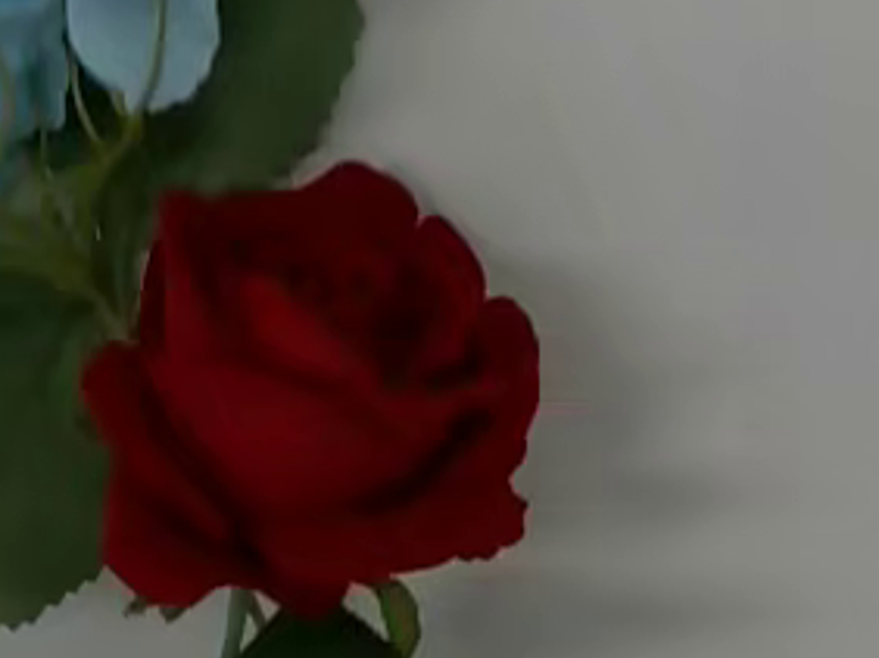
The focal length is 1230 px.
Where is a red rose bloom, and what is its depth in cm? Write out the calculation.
Position in the image: (313, 394)
Edges: (95, 420), (536, 362)
Size in the image = √((536 - 95)² + (420 - 362)²) = 445 px
True size ≈ 8.0 cm
Depth = focal length × true size / size in the image = 1230 × 8.0 / 445 = 22.1 cm
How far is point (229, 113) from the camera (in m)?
0.24
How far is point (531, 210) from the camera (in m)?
0.23
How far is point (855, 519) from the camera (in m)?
0.23
